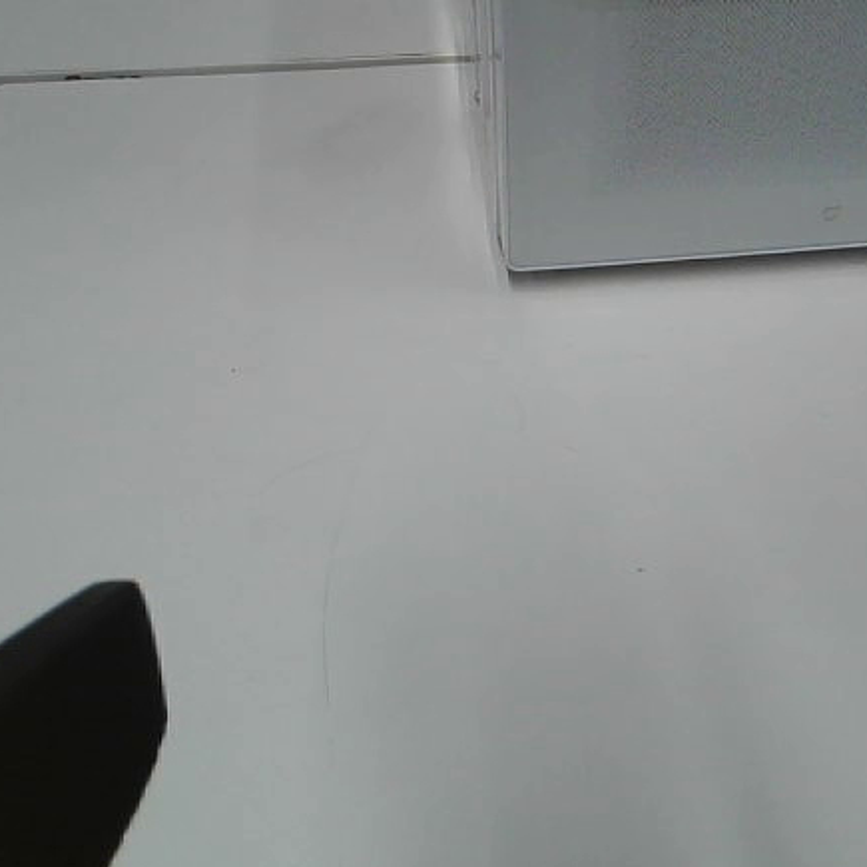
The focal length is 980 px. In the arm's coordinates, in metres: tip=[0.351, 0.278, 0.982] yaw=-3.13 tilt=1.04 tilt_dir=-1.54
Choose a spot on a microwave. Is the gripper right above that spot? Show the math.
Microwave: pixel (654, 130)
Going straight down, the gripper lands: below the picture
Gap right in the picture ≈ 0.056 m
Gap up in the picture ≈ 0.383 m
Picture right, in the arm's axes = (cos(yaw), sin(yaw)) = (cos(-3.13), sin(-3.13)) = (-1.000, -0.012)
Picture up, in the arm's axes = (-sin(yaw), cos(yaw)) = (0.012, -1.000)
Move = gap right × picture right + gap up × picture up = 0.056 × (-1.000, -0.012) + 0.383 × (0.012, -1.000) = (-0.051, -0.384) m
New position = tip + move = (0.351, 0.278) + (-0.051, -0.384) = (0.300, -0.106) m
Distance to move = √((-0.051)² + (-0.384)²) = 0.387 m
Lined up (within 0.02 m)? 0.387 ≥ 0.02, so no
